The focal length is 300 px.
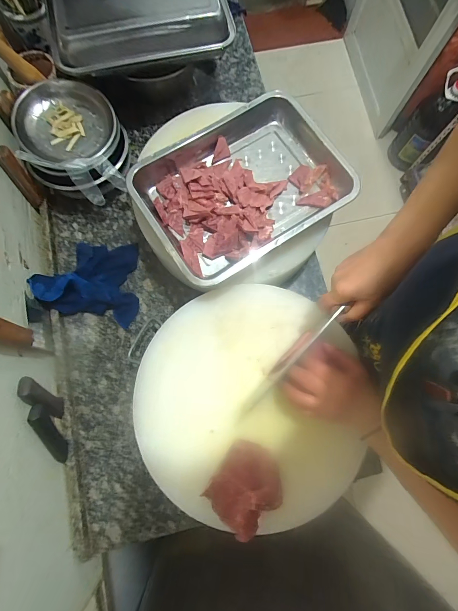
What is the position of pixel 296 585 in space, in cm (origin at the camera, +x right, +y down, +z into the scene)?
(13.3, 55.2, 57.7)

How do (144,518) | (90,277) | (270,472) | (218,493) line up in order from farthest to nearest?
(90,277)
(144,518)
(270,472)
(218,493)

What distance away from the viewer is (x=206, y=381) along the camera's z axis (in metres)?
0.47

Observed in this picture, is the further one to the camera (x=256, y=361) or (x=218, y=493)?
(x=256, y=361)

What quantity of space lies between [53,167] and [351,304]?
571 mm

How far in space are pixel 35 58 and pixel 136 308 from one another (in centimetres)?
54.1

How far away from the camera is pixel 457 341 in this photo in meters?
0.21

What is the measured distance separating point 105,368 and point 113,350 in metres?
0.04

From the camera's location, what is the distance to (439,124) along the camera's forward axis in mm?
1315

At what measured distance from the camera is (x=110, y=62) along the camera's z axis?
0.56 metres

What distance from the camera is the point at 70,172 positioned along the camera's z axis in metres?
0.55

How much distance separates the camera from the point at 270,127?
1.891ft

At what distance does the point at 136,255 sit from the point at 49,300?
7.13 inches

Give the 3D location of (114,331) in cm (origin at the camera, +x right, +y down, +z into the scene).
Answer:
(-22.4, 5.2, 58.4)

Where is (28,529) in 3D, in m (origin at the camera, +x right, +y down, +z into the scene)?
(-0.284, 0.318, 0.421)

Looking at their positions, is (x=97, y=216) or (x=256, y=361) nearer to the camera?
(x=256, y=361)

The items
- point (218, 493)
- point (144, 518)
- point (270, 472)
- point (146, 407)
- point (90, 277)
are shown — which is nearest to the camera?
point (218, 493)

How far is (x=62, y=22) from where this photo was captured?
52.7cm

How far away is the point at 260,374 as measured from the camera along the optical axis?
47.6 centimetres

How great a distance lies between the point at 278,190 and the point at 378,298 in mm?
283

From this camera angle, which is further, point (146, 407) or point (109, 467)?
point (109, 467)

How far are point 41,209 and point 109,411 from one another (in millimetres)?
428

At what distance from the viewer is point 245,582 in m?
0.60
